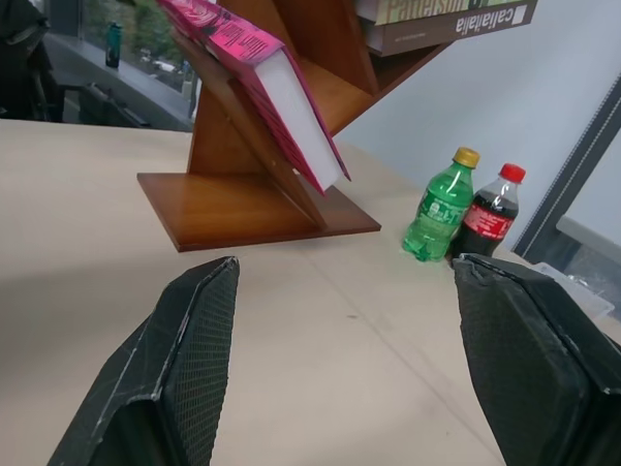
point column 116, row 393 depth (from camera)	2.4 inches.
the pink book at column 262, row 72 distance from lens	12.0 inches.
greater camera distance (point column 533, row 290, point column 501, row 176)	Point column 501, row 176.
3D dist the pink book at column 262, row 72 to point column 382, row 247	12.4 inches.
